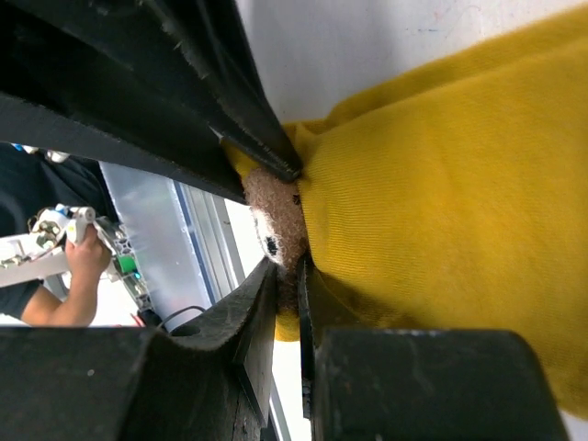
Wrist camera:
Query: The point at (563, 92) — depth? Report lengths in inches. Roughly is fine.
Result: The point at (563, 92) sits about 3 in away.
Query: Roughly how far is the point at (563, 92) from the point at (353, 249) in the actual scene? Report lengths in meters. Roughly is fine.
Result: Estimated: 0.07 m.
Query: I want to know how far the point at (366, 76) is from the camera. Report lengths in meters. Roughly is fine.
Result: 0.11 m from the camera.
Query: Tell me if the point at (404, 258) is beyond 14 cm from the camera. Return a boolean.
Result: false
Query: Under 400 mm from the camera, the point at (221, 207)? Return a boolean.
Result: true
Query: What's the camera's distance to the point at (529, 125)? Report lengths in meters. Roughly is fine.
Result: I'd say 0.07 m.
